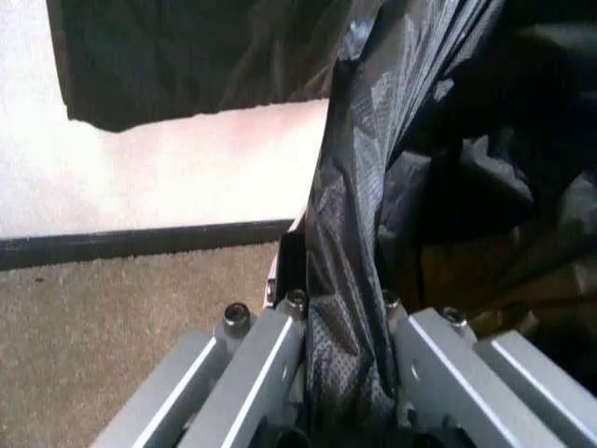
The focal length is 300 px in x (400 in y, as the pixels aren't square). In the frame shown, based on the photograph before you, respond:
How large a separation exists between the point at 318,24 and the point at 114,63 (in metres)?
0.14

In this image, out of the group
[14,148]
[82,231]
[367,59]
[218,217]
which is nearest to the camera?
[367,59]

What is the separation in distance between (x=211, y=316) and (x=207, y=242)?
99 mm

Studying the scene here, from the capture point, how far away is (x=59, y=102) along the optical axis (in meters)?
0.28

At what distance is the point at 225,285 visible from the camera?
53.7cm

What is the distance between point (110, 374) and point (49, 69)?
0.30 metres

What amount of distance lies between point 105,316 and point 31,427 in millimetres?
119

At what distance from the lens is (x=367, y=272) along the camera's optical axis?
86mm

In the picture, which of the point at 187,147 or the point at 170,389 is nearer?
the point at 170,389

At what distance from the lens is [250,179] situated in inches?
18.00

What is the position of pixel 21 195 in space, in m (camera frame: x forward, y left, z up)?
(0.336, 0.310, 0.026)

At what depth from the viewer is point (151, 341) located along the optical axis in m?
0.45

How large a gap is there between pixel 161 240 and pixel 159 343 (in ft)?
0.39

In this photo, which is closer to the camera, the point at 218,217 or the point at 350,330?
the point at 350,330

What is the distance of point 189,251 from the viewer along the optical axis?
1.740 ft

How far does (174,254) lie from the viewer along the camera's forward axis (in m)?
0.52

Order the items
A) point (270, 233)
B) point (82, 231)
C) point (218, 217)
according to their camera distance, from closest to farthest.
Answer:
point (82, 231)
point (218, 217)
point (270, 233)

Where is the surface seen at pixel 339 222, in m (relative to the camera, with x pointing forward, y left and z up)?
(0.091, -0.013, 0.001)

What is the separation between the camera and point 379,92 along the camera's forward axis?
0.09 meters

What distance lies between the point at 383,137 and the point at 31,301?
50.7cm

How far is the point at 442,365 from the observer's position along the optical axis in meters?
0.07

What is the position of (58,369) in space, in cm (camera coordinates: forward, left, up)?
(39.0, 31.2, -14.0)

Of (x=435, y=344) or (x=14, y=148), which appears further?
(x=14, y=148)
